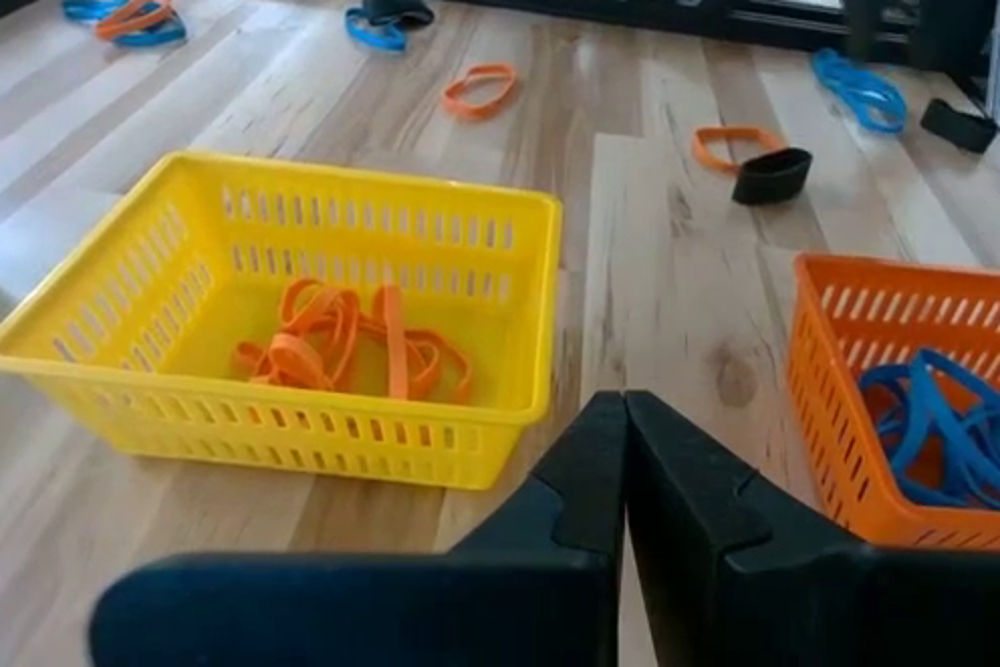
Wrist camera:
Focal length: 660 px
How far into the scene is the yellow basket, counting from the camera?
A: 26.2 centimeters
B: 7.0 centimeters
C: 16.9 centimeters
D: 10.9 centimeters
A
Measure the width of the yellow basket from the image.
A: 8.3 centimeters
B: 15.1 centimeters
B
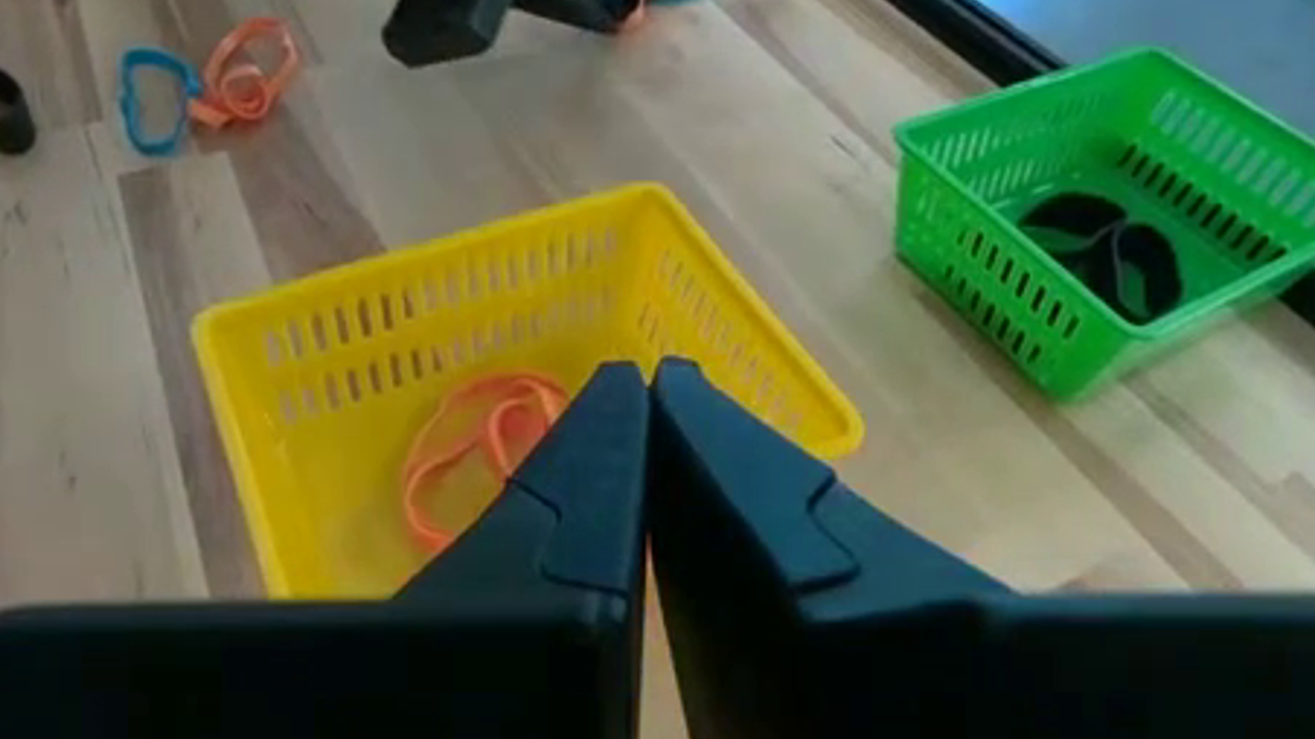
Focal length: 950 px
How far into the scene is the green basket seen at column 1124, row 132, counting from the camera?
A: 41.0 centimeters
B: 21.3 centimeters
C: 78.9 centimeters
A
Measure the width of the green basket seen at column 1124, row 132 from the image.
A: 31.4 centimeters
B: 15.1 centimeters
B
